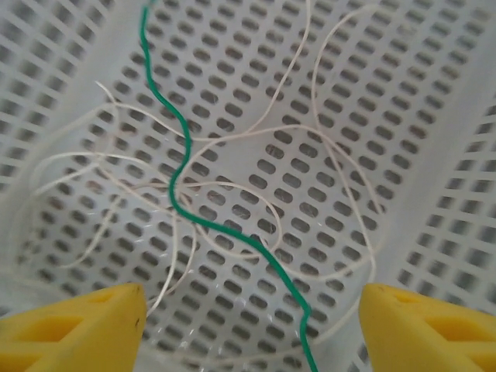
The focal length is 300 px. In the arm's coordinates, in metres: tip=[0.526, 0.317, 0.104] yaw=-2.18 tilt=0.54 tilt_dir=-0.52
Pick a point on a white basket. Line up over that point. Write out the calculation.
White basket: pixel (408, 88)
Going straight down, the gripper lands at: (259, 259)
Gap right in the image ≈ 0.083 m
Gap up in the image ≈ 0.093 m
Image right, in the arm's axes = (cos(yaw), sin(yaw)) = (cos(-2.18), sin(-2.18)) = (-0.572, -0.820)
Image up, in the arm's axes = (-sin(yaw), cos(yaw)) = (0.820, -0.572)
Move = gap right × image right + gap up × image up = 0.083 × (-0.572, -0.820) + 0.093 × (0.820, -0.572) = (0.029, -0.121) m
Goal = tip + move = (0.526, 0.317) + (0.029, -0.121) = (0.555, 0.196) m
Distance to move = √(0.029² + (-0.121)²) = 0.124 m
Lined up to begin with (within 0.02 m)? 0.124 ≥ 0.02, so no
